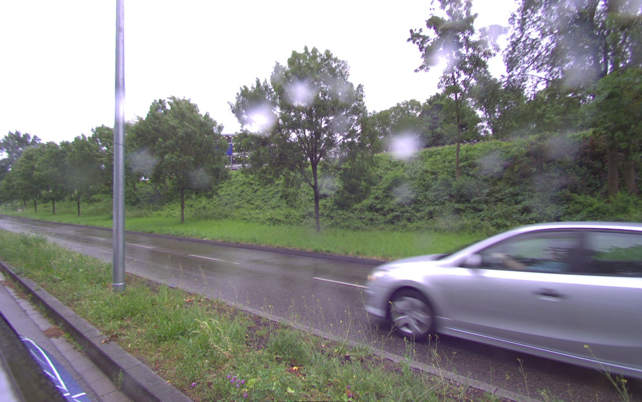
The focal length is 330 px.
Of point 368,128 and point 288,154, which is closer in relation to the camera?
point 288,154

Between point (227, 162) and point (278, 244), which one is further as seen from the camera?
point (227, 162)

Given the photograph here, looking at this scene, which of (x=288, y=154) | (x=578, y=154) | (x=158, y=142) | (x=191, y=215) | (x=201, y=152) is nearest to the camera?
(x=288, y=154)

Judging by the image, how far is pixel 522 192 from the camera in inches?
659

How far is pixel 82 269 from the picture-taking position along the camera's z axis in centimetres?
670

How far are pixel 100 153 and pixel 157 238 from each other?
19740 mm

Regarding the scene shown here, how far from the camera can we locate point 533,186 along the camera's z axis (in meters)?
16.8

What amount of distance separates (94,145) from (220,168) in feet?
64.6

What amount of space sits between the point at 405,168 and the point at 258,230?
469 inches

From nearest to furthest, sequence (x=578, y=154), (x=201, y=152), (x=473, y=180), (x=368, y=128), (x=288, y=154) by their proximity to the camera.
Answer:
(x=288, y=154)
(x=368, y=128)
(x=578, y=154)
(x=473, y=180)
(x=201, y=152)

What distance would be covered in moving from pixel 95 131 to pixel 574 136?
42346mm

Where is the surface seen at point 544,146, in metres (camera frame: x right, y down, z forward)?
(12.74, -2.91, 18.62)

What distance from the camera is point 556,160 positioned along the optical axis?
1784 cm

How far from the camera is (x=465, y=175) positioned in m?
20.3

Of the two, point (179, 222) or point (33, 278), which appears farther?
point (179, 222)

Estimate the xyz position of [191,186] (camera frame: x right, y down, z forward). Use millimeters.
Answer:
(-9159, -995, 24600)

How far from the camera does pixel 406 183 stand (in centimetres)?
2242

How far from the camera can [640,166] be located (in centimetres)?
1501

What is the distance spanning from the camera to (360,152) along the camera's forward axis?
611 inches

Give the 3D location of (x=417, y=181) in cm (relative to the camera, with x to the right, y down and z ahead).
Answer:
(663, -116, 2187)

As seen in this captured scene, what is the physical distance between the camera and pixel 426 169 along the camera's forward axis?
23.1 m

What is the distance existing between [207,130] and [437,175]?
17.5m

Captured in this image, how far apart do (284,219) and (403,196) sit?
8.05 meters
